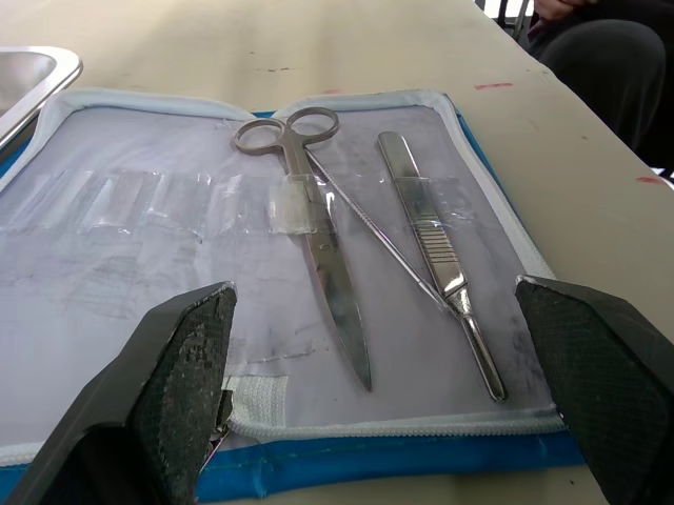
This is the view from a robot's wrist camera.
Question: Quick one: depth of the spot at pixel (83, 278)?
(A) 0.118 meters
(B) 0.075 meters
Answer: (A) 0.118 meters

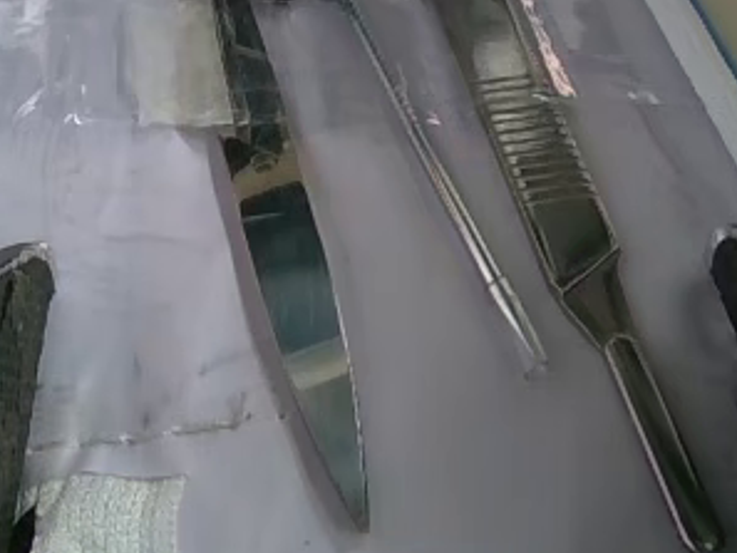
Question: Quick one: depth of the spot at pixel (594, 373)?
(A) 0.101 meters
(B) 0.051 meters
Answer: (A) 0.101 meters

